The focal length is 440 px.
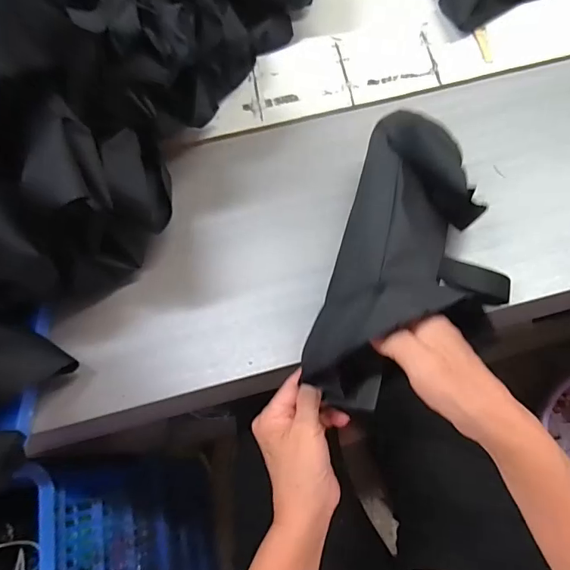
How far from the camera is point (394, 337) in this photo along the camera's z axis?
0.317m

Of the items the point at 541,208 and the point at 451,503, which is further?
the point at 451,503

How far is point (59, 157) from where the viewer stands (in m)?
0.358

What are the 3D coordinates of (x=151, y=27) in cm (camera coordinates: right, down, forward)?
(-11.8, -23.7, 43.3)

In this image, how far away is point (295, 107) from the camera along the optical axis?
554mm

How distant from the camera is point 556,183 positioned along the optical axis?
1.505 ft

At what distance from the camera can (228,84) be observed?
55.5 centimetres

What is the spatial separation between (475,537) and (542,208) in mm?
443

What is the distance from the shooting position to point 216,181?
0.532 m

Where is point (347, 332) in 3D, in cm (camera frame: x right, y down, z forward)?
(5.1, 3.7, 34.0)

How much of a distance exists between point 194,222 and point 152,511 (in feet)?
1.889

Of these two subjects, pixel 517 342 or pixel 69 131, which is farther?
pixel 517 342

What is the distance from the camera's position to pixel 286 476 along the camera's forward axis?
354 mm

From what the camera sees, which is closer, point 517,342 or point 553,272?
point 553,272

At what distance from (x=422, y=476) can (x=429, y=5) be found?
25.91 inches

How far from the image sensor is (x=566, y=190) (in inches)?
17.88

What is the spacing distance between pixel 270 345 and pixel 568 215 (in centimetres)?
35.8

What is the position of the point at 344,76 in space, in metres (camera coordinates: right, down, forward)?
(0.079, -0.264, 0.555)

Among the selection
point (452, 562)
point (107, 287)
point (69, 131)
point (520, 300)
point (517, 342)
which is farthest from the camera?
point (517, 342)

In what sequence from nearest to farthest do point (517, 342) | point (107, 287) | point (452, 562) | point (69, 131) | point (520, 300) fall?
1. point (69, 131)
2. point (520, 300)
3. point (107, 287)
4. point (452, 562)
5. point (517, 342)

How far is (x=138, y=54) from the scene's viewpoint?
421 mm

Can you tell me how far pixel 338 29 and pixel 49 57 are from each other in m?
0.374

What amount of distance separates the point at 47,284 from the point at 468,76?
516mm
